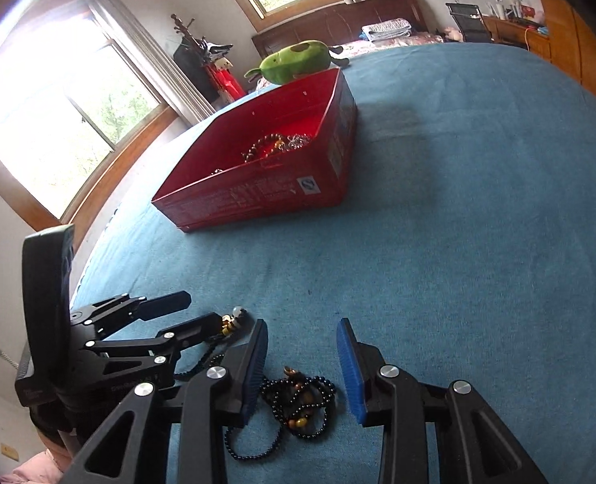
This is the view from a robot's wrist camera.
Operator: How much distance separates the camera from the surface at (152, 82)? Use a full sentence.
Robot: From the viewpoint of this photo, the surface at (152, 82) is 150.1 cm away.
Operator: How far does the camera sit from the surface at (111, 158)? Use a full sentence.
Robot: Along the camera's viewing axis, the surface at (111, 158) is 131.1 cm out.
Operator: For this image, determine the depth of the surface at (196, 396). Use a full sentence.
Robot: In camera coordinates, the surface at (196, 396) has a depth of 6.0 cm.
Operator: What's the camera's distance to the surface at (267, 181)? Use a full sentence.
Robot: The distance from the camera to the surface at (267, 181) is 21.7 cm.
Operator: Report the depth value at the surface at (184, 107). Use a full sentence.
Robot: The estimated depth of the surface at (184, 107) from the camera is 172.1 cm.
Operator: Tell me if the surface at (304, 423) is beyond 7.4 cm from the camera. (yes/no)
Robot: yes
Operator: Estimate how far from the lens the surface at (169, 342) is. Use a full sentence.
Robot: The range from the camera to the surface at (169, 342) is 13.5 cm.
